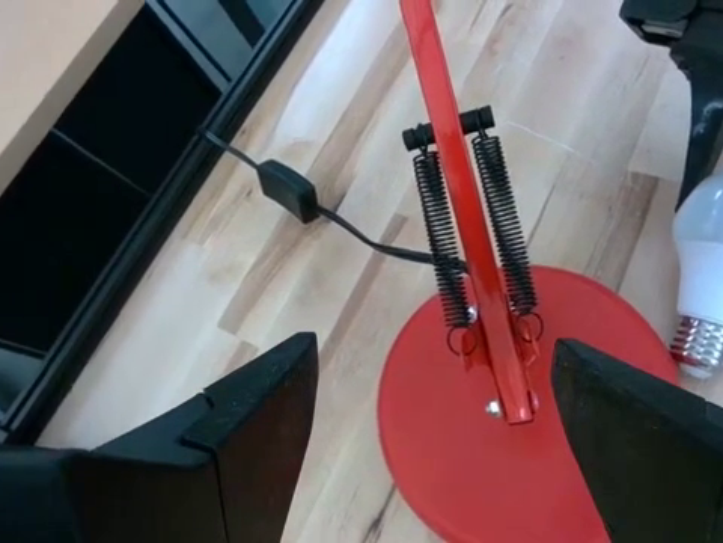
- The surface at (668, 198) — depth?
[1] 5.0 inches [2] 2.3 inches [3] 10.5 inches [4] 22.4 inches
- 3
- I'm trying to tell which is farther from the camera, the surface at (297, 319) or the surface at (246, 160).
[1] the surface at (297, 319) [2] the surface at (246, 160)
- 2
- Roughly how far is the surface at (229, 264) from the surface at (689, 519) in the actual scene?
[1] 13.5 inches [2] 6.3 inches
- 1
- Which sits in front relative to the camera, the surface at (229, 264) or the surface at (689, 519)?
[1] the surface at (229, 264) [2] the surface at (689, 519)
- 2
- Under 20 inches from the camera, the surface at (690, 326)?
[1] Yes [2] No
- 1
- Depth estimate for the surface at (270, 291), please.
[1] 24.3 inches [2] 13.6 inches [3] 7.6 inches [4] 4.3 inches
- 2
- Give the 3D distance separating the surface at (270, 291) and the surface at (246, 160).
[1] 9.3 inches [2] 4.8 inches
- 2
